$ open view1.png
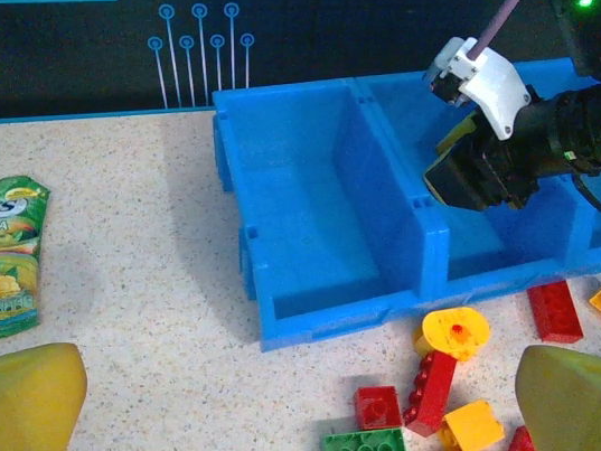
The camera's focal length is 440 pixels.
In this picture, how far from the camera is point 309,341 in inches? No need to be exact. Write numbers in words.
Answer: Sixteen inches
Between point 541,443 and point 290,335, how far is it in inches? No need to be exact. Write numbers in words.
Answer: Eleven inches
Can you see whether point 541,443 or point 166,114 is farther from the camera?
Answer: Point 166,114
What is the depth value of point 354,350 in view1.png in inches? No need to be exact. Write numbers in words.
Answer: Sixteen inches
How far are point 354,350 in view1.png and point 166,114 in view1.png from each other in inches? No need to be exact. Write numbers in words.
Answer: Fifteen inches
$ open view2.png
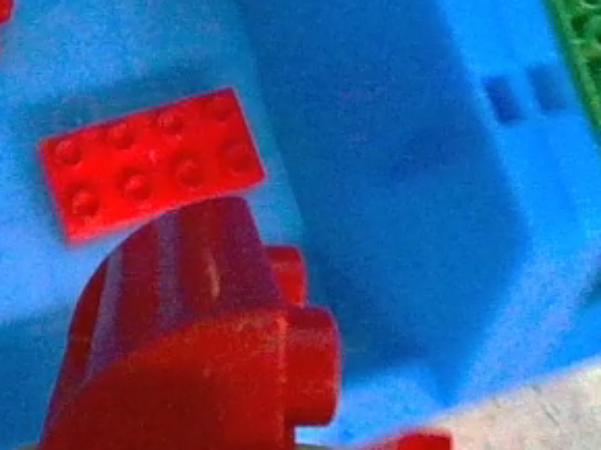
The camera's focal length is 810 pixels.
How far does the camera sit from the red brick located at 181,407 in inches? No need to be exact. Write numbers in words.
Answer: Two inches
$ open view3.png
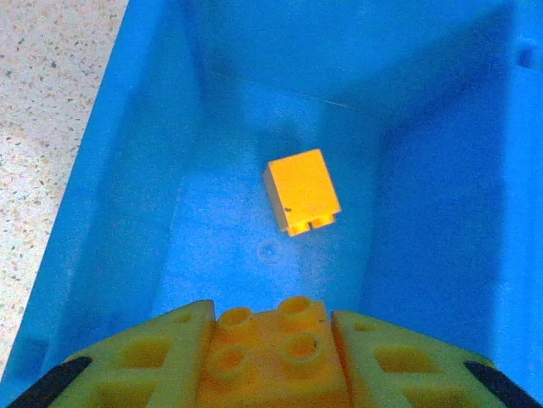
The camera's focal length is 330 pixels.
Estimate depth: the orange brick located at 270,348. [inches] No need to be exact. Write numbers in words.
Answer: Three inches
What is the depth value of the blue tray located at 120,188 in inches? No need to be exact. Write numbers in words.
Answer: Four inches
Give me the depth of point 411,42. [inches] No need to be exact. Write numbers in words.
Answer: Six inches
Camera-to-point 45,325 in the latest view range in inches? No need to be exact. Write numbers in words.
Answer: Four inches
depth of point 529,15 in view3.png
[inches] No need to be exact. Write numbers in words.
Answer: Five inches
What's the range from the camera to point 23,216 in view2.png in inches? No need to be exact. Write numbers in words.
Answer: Ten inches
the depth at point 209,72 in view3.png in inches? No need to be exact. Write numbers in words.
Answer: Eight inches
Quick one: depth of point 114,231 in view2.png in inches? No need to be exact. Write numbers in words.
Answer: Nine inches
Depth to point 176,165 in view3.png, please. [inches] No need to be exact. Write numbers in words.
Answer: Seven inches
